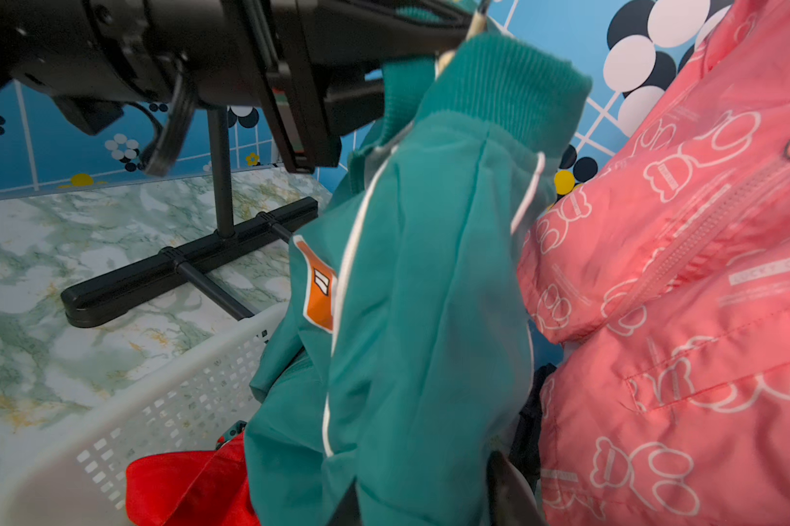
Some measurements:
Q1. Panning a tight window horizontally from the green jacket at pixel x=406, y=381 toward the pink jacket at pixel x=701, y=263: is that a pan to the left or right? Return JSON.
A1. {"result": "right"}

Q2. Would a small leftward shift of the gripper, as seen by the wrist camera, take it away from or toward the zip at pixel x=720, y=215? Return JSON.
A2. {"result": "away from"}

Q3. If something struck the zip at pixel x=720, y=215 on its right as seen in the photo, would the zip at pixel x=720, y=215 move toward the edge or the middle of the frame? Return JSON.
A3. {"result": "the middle"}

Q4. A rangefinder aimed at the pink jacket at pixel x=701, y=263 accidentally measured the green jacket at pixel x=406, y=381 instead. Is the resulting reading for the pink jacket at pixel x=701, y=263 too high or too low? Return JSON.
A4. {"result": "too low"}

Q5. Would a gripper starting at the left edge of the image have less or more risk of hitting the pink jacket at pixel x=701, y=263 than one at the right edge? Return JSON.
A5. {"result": "less"}

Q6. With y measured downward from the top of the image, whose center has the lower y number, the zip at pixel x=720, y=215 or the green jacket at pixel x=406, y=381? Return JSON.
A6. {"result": "the zip"}

